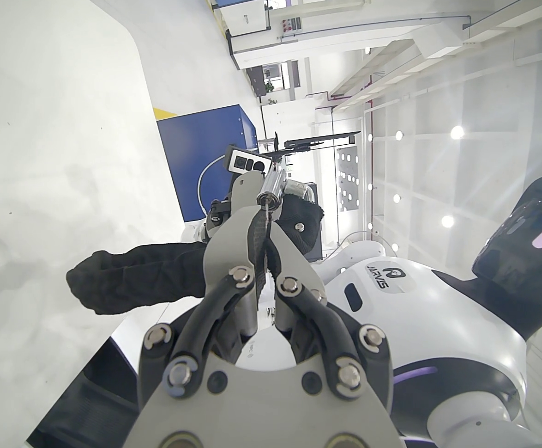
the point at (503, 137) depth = 3.39 m
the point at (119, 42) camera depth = 0.47 m
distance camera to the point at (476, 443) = 0.19 m
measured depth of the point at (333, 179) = 6.89 m
